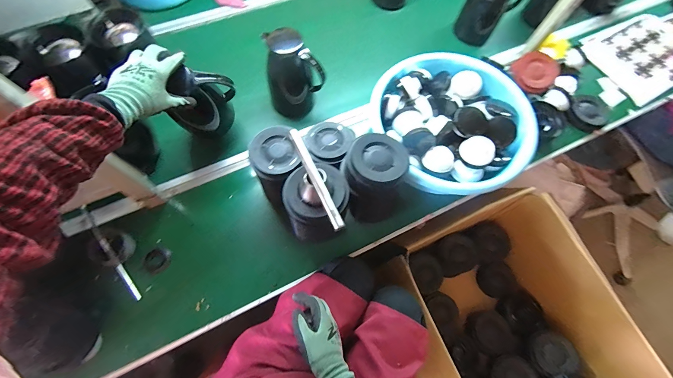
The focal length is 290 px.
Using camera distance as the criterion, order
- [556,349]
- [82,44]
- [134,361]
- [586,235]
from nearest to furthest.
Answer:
[134,361] < [82,44] < [556,349] < [586,235]

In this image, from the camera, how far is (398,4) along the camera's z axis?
1.024m

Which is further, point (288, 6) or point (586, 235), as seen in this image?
point (586, 235)

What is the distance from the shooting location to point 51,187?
0.329 m

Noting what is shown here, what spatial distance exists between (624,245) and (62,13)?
2498 millimetres

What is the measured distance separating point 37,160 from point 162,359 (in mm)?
1012

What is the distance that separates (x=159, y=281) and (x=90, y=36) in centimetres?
57.1

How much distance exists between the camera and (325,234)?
743mm

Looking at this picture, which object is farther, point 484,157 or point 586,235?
point 586,235

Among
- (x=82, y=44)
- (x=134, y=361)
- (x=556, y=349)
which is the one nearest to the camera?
(x=134, y=361)

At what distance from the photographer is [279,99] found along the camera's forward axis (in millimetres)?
853

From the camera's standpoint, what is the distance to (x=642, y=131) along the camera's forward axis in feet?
3.709

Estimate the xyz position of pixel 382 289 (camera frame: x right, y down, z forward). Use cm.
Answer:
(10.4, 22.7, 66.2)

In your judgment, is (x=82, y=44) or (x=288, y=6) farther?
(x=288, y=6)

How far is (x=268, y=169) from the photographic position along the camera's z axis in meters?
0.618

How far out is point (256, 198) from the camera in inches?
30.25

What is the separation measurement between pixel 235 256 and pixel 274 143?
292 millimetres

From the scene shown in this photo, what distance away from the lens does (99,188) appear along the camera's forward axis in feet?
2.011

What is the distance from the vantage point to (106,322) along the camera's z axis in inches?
23.65

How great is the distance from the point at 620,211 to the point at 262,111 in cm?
195.1

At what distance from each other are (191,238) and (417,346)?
21.96 inches

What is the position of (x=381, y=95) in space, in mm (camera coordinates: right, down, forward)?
(117, -244, 767)

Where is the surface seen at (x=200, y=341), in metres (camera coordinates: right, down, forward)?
(-0.499, 0.561, 1.080)
